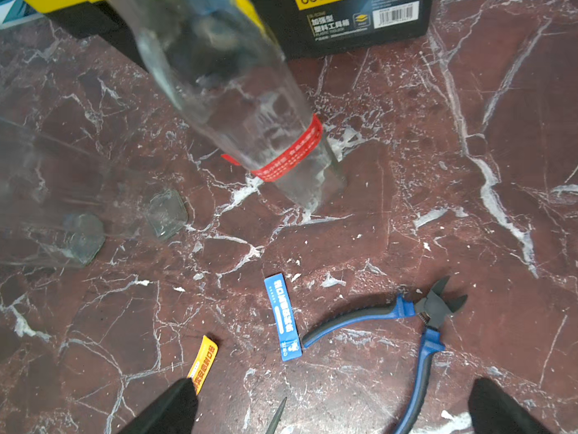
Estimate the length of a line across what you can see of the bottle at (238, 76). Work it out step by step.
Physical size ≈ 5.4 cm
Opposite edges: (182, 116), (280, 47)
Size in pixels = √((280 − 182)² + (116 − 47)²) = 120 px
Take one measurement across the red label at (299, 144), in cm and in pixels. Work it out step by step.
Physical size ≈ 5.2 cm
Opposite edges: (261, 179), (322, 124)
Size in pixels = √((322 − 261)² + (179 − 124)²) = 82 px
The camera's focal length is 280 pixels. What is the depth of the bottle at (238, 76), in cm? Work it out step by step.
Depth = focal length × physical size ÷ size in pixels = 280 × 5.4 ÷ 120 = 12.6 cm
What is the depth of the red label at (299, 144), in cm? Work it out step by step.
Depth = focal length × physical size ÷ size in pixels = 280 × 5.2 ÷ 82 = 17.8 cm
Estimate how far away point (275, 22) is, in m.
0.273
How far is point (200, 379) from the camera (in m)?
0.304
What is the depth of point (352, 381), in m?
0.268
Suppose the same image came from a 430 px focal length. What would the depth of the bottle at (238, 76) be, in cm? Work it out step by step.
Depth = focal length × physical size ÷ size in pixels = 430 × 5.4 ÷ 120 = 19.4 cm
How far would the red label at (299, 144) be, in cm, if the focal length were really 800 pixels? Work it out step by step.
Depth = focal length × physical size ÷ size in pixels = 800 × 5.2 ÷ 82 = 50.7 cm
